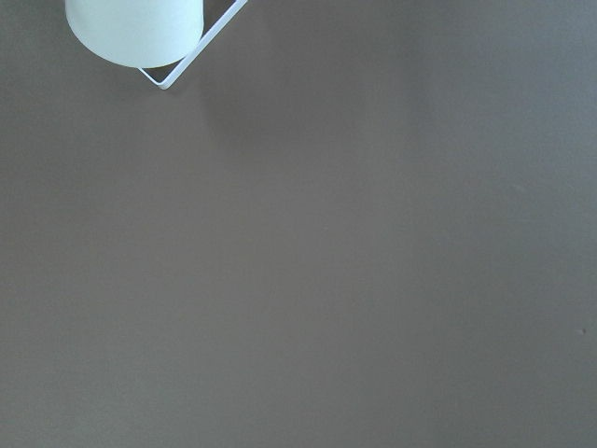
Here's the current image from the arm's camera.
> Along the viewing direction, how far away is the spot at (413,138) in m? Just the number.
0.352
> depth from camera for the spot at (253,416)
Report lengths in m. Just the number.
0.360
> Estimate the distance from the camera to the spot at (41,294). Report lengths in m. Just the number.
0.343
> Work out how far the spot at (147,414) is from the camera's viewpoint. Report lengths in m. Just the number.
0.355
